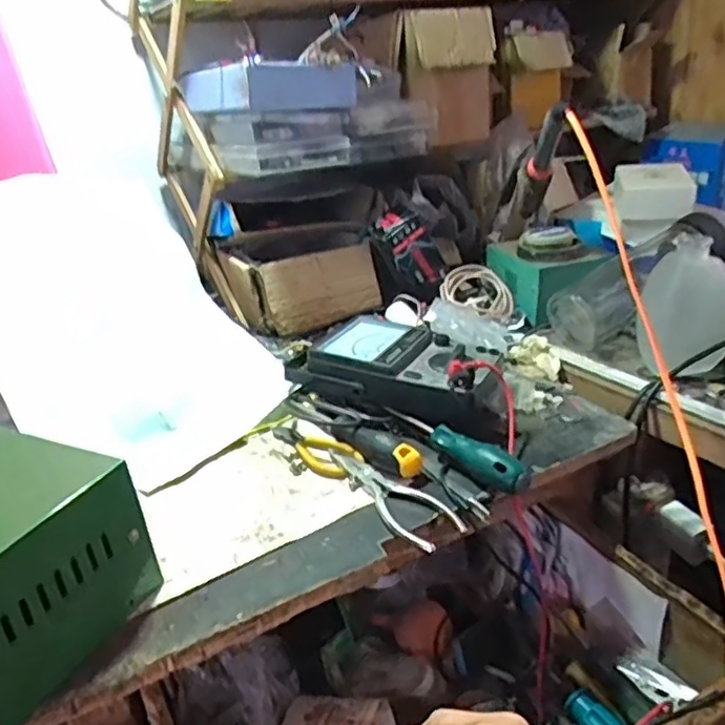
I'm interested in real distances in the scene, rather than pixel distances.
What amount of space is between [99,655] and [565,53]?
0.899 meters

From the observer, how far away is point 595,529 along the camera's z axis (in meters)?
0.607

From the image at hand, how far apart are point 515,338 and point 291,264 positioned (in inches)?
10.54

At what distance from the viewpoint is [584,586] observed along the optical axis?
62.3 cm

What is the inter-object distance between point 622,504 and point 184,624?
1.434ft

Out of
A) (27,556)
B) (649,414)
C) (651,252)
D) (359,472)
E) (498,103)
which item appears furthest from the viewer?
(498,103)

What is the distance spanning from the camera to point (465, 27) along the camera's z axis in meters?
0.794

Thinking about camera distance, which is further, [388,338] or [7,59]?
[7,59]

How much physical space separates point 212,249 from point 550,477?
1.710 feet

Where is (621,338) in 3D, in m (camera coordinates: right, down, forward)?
(0.288, -0.026, 0.752)

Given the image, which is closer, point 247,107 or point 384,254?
point 247,107

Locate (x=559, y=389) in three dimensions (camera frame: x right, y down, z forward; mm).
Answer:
(194, 26, 665)

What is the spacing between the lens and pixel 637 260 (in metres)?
0.824

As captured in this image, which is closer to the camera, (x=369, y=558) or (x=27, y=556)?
(x=27, y=556)

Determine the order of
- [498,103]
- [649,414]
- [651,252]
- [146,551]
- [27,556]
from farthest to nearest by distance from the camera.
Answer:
1. [498,103]
2. [651,252]
3. [649,414]
4. [146,551]
5. [27,556]

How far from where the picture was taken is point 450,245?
2.935 ft

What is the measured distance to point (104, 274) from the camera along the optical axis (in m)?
0.700

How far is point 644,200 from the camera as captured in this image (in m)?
0.848

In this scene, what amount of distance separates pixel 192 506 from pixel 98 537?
129 mm

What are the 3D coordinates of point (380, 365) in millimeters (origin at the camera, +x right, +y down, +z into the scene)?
(16, 2, 606)

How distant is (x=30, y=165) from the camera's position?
0.856 meters

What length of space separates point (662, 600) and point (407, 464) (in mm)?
229

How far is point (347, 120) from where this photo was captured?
72.7 cm
